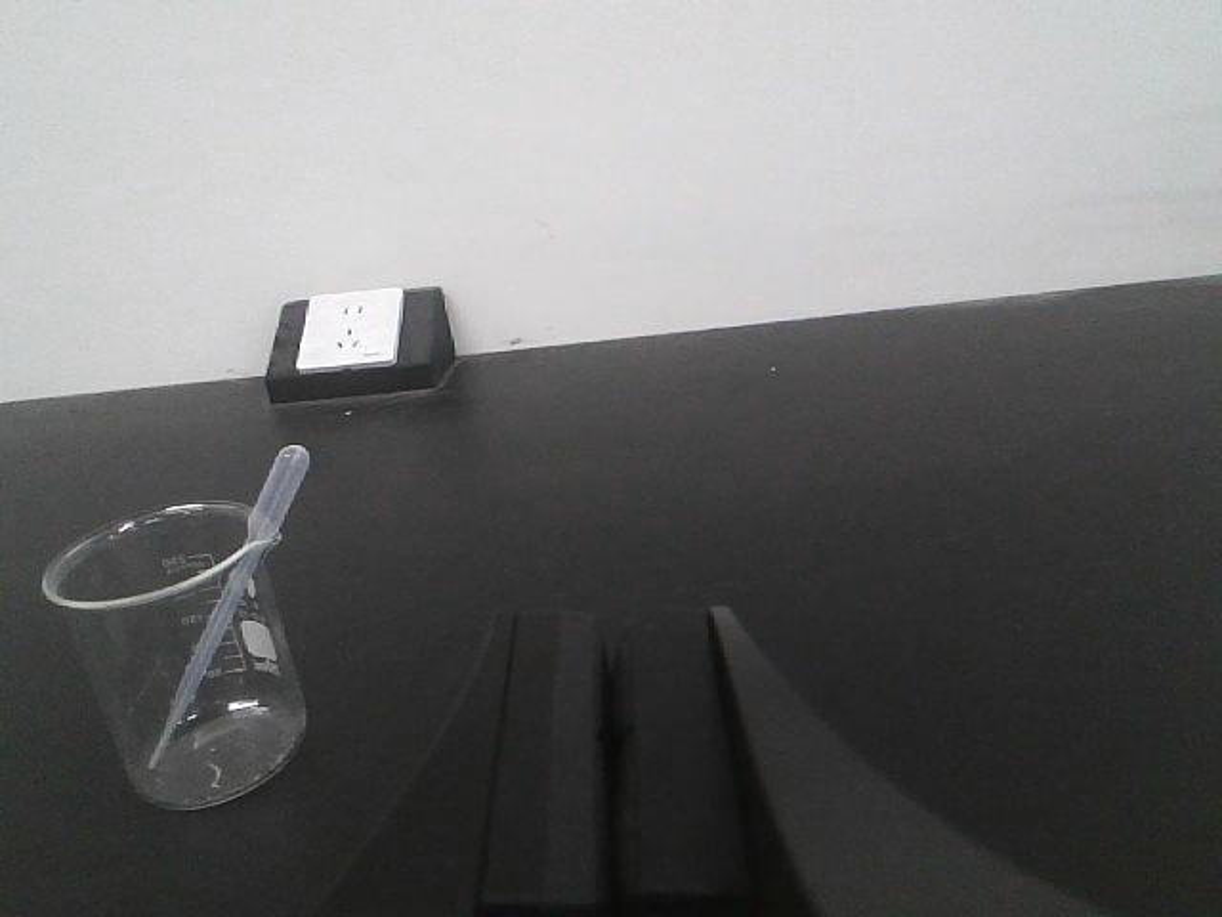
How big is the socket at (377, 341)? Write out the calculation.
True size ~ 15.2 cm
Endpoints: (272, 352), (451, 334)
Apparent size = sqrt((451 - 272)**2 + (352 - 334)**2) = 180 px
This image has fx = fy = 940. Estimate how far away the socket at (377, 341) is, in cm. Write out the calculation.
Depth = focal length * true size / apparent size = 940 * 15.2 / 180 = 79.4 cm
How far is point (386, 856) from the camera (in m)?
0.08
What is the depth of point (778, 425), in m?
0.64
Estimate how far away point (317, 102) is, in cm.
80.0
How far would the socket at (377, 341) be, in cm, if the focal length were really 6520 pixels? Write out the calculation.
Depth = focal length * true size / apparent size = 6520 * 15.2 / 180 = 550.6 cm
